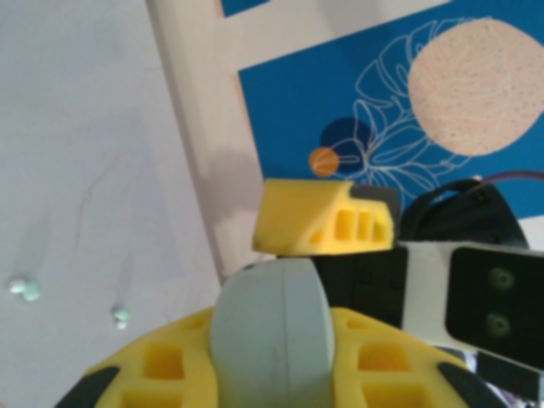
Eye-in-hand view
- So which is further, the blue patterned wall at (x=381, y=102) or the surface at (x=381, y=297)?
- The blue patterned wall at (x=381, y=102)
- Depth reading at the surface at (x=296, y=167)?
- 27.7 inches
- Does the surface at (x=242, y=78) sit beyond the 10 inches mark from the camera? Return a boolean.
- True
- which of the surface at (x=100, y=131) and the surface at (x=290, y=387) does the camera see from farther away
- The surface at (x=100, y=131)
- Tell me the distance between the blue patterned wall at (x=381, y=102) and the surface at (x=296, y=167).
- 8.3 inches
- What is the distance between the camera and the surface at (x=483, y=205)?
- 8.1 inches
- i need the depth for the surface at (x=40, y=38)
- 15.4 inches
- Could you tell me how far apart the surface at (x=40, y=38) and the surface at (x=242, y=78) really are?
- 15.1 inches
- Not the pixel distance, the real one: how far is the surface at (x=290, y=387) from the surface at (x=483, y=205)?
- 7.6 inches
